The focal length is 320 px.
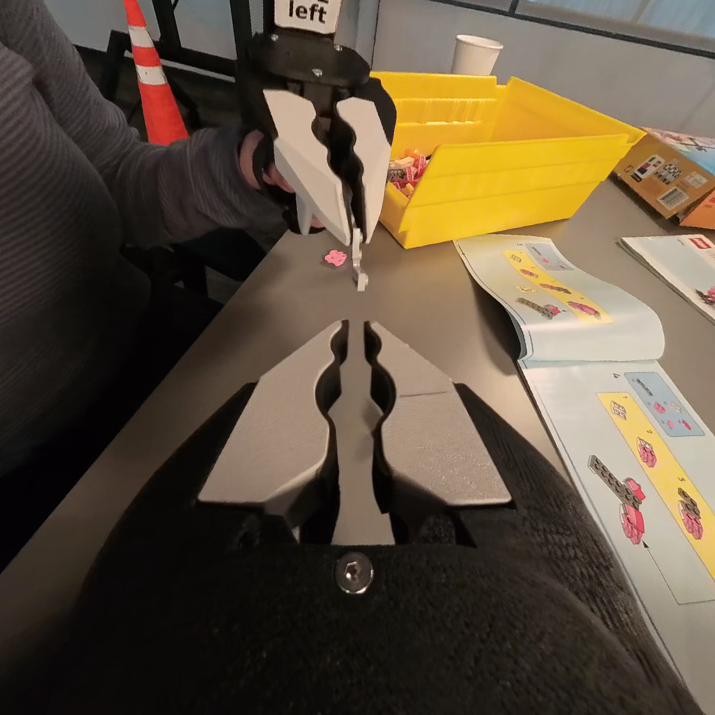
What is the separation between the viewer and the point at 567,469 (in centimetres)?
20.2

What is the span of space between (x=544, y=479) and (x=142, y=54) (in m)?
2.04

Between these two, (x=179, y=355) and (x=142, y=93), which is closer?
(x=179, y=355)

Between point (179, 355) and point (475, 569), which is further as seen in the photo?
point (179, 355)

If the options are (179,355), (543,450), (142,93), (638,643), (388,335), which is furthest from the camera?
(142,93)

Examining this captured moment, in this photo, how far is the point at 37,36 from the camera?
8.52 inches

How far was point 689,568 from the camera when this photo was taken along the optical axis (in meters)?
0.18

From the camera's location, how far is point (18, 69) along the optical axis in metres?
0.19

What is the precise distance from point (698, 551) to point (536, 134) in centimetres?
48.8

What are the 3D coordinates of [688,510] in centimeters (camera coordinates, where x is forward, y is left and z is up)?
(19.5, -20.1, -9.3)

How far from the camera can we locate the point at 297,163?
152 millimetres

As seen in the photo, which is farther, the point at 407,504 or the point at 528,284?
the point at 528,284

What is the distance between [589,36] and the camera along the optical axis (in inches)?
79.83

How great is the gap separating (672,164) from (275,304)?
1.947 ft

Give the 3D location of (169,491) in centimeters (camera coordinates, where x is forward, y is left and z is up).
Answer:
(6.7, 3.9, -2.8)

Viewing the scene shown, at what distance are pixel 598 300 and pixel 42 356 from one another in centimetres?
44.5

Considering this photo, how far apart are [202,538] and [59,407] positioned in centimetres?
29.9

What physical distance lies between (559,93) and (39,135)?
3.15 metres

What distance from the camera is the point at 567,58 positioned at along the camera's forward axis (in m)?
2.11

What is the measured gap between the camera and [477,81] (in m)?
0.42

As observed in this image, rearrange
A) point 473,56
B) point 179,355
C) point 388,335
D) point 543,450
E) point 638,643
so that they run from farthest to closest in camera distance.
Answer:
1. point 473,56
2. point 179,355
3. point 543,450
4. point 388,335
5. point 638,643

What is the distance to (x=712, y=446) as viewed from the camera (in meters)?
0.23

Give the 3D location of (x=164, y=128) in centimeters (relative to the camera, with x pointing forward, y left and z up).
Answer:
(149.9, 92.5, 109.7)
